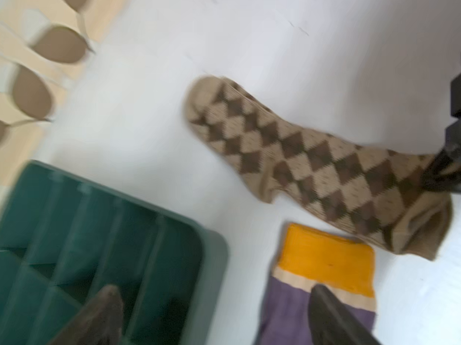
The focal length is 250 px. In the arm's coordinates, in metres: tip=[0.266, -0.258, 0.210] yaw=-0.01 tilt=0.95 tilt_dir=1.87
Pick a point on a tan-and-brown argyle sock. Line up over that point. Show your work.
Tan-and-brown argyle sock: at (355, 184)
Spot straight below the gripper: (284, 287)
Offset right in the image ≈ 0.080 m
Offset up in the image ≈ 0.086 m
Image right, in the arm's axes = (cos(yaw), sin(yaw)) = (cos(-0.01), sin(-0.01)) = (1.000, -0.010)
Image up, in the arm's axes = (-sin(yaw), cos(yaw)) = (0.010, 1.000)
Move = offset right × image right + offset up × image up = 0.080 × (1.000, -0.010) + 0.086 × (0.010, 1.000) = (0.081, 0.085) m
Target = tip + move = (0.266, -0.258) + (0.081, 0.085) = (0.347, -0.173) m
Distance to move = √(0.081² + 0.085²) = 0.117 m
Already lined up (within 0.02 m)? 0.117 ≥ 0.02, so no
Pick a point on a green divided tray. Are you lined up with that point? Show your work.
Green divided tray: at (77, 238)
Spot straight below the gripper: (284, 287)
Offset right in the image ≈ -0.234 m
Offset up in the image ≈ 0.052 m
Image right, in the arm's axes = (cos(yaw), sin(yaw)) = (cos(-0.01), sin(-0.01)) = (1.000, -0.010)
Image up, in the arm's axes = (-sin(yaw), cos(yaw)) = (0.010, 1.000)
Move = offset right × image right + offset up × image up = -0.234 × (1.000, -0.010) + 0.052 × (0.010, 1.000) = (-0.233, 0.054) m
Target = tip + move = (0.266, -0.258) + (-0.233, 0.054) = (0.033, -0.204) m
Distance to move = √((-0.233)² + 0.054²) = 0.239 m
Lined up (within 0.02 m)? 0.239 ≥ 0.02, so no
